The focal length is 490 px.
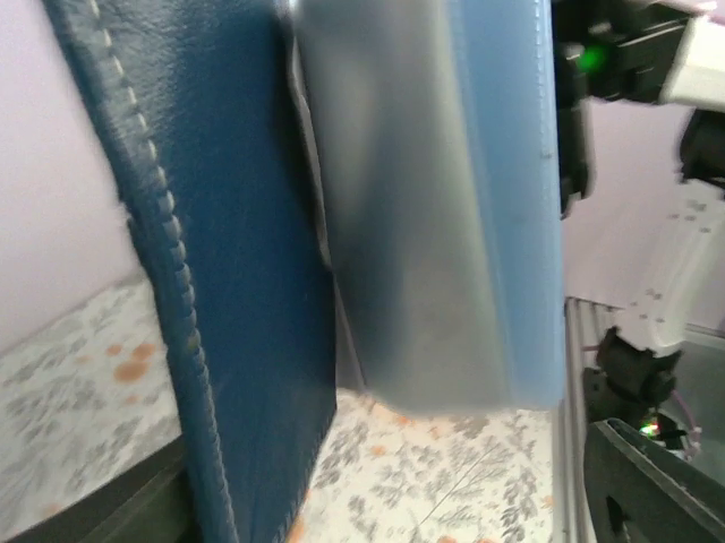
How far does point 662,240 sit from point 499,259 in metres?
0.49

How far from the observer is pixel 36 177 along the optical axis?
2.128 ft

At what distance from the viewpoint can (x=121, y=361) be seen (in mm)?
671

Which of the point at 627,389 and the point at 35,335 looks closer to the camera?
the point at 627,389

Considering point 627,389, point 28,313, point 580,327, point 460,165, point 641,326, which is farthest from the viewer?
point 580,327

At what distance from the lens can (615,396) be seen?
59.6cm

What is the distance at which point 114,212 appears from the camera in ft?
2.59

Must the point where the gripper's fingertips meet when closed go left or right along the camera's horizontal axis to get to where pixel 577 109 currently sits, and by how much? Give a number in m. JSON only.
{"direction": "right", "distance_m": 0.072}

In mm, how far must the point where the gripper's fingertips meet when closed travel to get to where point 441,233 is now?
43

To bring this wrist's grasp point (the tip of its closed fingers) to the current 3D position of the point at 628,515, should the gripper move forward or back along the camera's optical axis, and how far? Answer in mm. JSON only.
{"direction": "back", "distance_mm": 18}

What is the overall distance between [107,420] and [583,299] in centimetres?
78.6

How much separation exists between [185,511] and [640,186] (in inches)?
34.09

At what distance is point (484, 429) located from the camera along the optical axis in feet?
2.01

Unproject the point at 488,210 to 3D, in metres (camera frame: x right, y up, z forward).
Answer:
(0.026, 0.012, 0.097)

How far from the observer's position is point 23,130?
615mm

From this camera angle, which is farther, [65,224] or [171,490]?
[65,224]

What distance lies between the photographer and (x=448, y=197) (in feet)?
0.32

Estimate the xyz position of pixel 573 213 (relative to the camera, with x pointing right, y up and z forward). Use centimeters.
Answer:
(37.0, 10.2, 82.7)

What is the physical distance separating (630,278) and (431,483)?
561 millimetres

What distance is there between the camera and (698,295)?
1.601ft

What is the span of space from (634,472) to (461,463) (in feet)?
1.76

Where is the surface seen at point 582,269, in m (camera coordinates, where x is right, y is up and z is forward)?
(0.406, 0.003, 0.869)

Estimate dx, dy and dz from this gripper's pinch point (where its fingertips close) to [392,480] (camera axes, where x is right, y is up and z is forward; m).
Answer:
(0.024, -0.197, 0.446)

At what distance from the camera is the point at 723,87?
0.32m

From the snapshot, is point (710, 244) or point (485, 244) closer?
point (485, 244)

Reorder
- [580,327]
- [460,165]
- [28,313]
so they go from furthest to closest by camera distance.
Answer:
1. [580,327]
2. [28,313]
3. [460,165]

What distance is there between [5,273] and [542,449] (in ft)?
2.31
